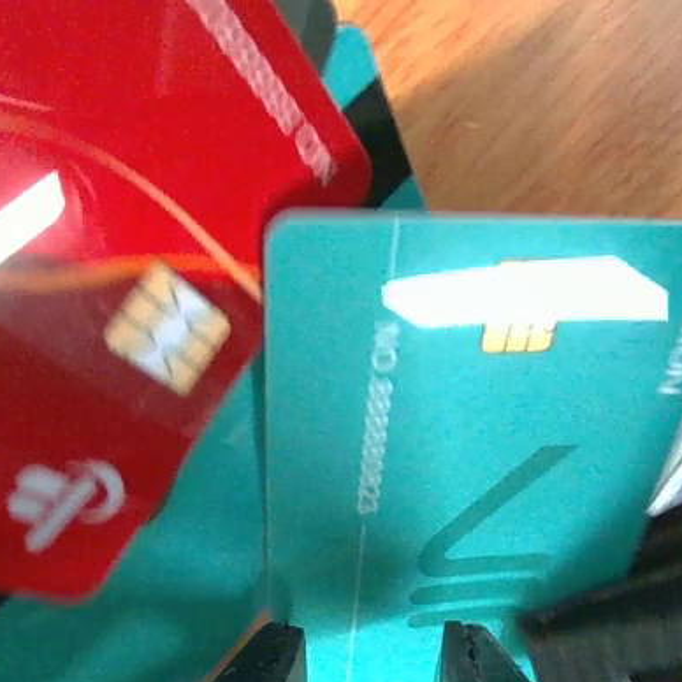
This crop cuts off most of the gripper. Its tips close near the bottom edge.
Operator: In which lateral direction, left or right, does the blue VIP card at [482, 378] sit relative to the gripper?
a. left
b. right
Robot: b. right
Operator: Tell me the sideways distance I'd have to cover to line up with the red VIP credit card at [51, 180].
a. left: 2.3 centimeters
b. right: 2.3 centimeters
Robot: a. left: 2.3 centimeters
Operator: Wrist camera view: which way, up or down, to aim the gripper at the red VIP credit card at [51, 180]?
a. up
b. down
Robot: a. up
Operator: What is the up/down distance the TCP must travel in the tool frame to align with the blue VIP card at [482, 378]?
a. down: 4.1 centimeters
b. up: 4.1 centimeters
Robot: b. up: 4.1 centimeters
